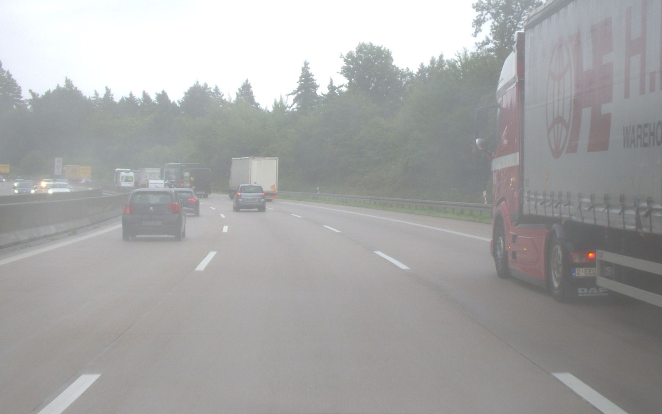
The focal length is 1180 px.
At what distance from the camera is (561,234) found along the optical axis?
619 inches

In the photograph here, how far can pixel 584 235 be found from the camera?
14219mm

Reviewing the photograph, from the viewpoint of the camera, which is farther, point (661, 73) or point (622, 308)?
point (622, 308)

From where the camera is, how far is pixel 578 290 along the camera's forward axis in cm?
1417

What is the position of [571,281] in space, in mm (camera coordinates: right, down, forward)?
(2927, 938, 14248)

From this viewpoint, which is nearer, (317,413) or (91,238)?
(317,413)

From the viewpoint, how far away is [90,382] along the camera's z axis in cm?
912

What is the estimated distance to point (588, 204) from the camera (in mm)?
14197

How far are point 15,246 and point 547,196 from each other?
1568cm

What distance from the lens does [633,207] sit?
1207 centimetres

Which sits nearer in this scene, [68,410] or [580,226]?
[68,410]

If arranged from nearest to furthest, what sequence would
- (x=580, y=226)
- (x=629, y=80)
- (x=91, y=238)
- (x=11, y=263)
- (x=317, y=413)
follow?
(x=317, y=413) → (x=629, y=80) → (x=580, y=226) → (x=11, y=263) → (x=91, y=238)

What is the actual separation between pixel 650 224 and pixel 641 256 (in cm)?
263

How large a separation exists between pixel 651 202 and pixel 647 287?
108 inches

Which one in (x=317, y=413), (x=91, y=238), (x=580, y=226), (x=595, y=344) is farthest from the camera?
(x=91, y=238)

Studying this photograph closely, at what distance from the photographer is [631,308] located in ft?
46.1

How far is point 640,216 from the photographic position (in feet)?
38.7

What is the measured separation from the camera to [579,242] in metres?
14.2

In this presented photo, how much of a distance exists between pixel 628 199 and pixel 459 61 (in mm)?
63579

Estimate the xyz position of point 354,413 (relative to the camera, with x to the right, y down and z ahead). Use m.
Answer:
(0.17, 1.40, 7.91)

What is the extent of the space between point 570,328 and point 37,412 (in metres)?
7.79

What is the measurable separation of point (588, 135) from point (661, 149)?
2937 mm

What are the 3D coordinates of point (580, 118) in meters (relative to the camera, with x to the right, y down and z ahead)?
(3.07, -1.02, 14.44)
